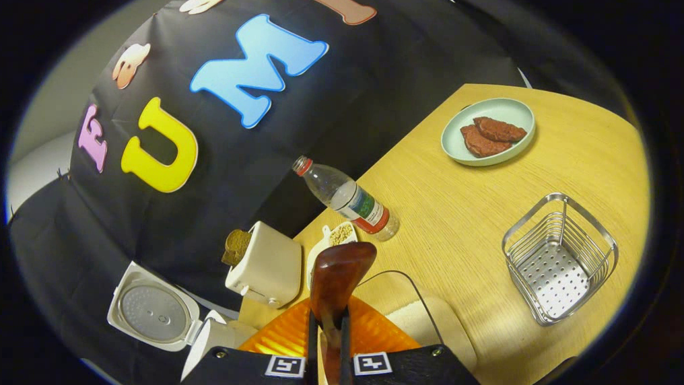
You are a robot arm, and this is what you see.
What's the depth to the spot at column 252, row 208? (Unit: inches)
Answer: 26.4 inches
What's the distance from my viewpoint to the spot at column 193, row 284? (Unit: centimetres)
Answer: 71.4 centimetres
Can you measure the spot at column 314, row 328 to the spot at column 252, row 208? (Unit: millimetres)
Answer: 645 millimetres
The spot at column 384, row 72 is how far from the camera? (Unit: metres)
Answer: 0.525 metres
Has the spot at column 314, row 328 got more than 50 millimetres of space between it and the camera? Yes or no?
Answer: yes
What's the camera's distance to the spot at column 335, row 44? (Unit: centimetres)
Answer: 47.0 centimetres
